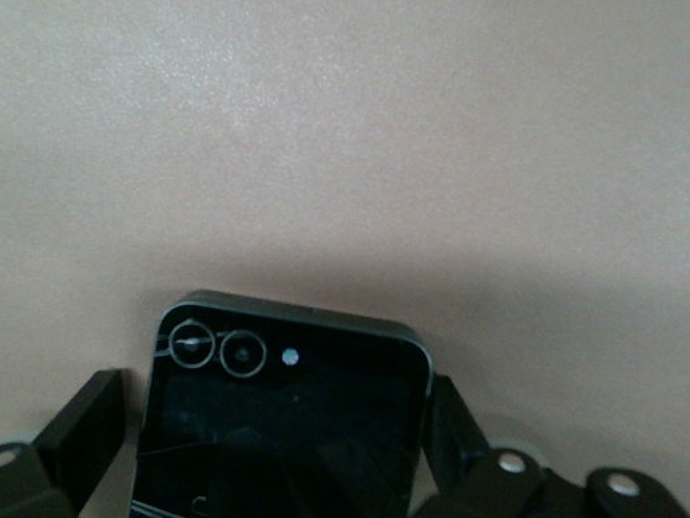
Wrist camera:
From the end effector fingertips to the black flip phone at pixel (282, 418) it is 3 cm.
